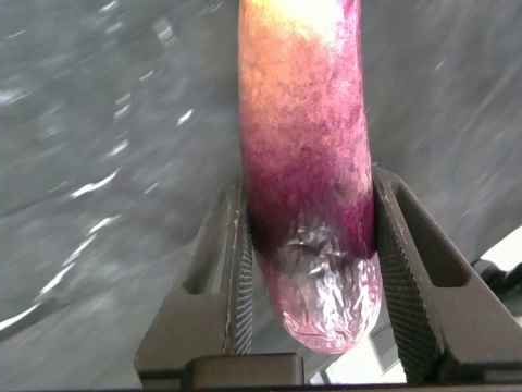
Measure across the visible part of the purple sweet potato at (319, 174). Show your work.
True size ≈ 3.4 cm
Edge pixels: (246, 180), (371, 170)
Apparent size = √((371 − 246)² + (180 − 170)²) = 125 px
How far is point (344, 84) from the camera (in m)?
0.081
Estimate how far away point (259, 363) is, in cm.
6.1
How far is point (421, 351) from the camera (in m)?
0.073
